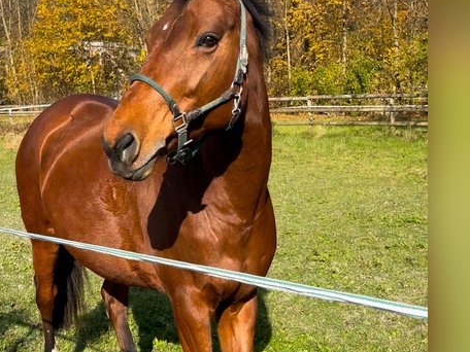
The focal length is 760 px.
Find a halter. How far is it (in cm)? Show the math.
Position in the image: (208, 107)
Endpoints: (166, 159), (246, 10)
Size in the image = sqrt((246 - 166)^2 + (159 - 10)^2) = 169 px
True size: about 49.0 cm
Depth = focal length * true size / size in the image = 760 * 49.0 / 169 = 220.4 cm
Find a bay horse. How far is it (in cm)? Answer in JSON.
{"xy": [169, 201], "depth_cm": 258.2}
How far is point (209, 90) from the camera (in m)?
2.24
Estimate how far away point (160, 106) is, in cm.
216.8
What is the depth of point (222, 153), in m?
2.42
